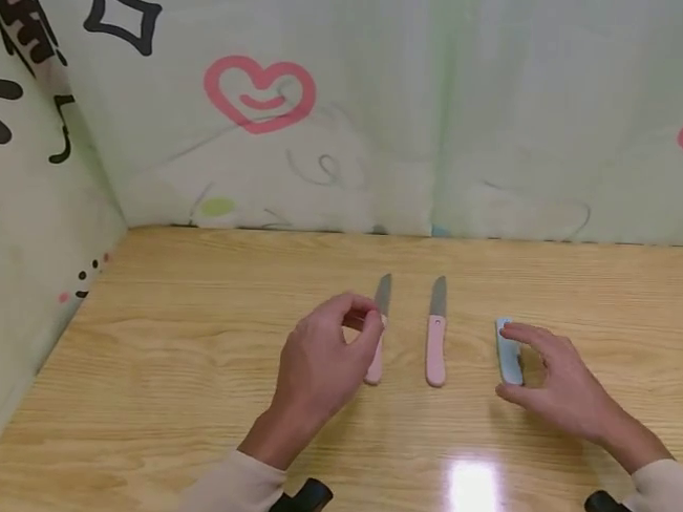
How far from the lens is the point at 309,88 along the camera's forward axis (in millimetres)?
591

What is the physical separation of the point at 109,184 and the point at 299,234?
0.845ft

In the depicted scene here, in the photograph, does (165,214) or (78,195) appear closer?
(78,195)

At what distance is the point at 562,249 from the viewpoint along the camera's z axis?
0.695 metres

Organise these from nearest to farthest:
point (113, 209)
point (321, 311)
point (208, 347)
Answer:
point (321, 311) < point (208, 347) < point (113, 209)

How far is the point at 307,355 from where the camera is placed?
0.433m

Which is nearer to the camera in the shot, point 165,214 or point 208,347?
point 208,347

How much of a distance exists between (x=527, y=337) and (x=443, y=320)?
0.423ft

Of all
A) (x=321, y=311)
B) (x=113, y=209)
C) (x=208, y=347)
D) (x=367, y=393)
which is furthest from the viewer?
(x=113, y=209)

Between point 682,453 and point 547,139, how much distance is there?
15.73 inches

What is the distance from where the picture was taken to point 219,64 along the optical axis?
575 millimetres

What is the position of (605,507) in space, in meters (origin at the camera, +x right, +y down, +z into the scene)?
(0.228, 0.242, 0.427)

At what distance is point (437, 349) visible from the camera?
0.609 meters

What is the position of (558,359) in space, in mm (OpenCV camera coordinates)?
(213, 114, 484)

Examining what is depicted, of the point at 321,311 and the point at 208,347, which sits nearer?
the point at 321,311

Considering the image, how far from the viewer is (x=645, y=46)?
473 millimetres

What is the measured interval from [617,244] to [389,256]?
0.330 meters

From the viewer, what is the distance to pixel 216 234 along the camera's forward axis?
776 mm

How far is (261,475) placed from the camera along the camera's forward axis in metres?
0.392

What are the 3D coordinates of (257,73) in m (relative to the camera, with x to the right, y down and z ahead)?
(-0.093, -0.227, 0.581)

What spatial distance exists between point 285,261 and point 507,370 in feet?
1.093

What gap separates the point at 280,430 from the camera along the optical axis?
0.410 metres

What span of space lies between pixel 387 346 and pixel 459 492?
0.616ft
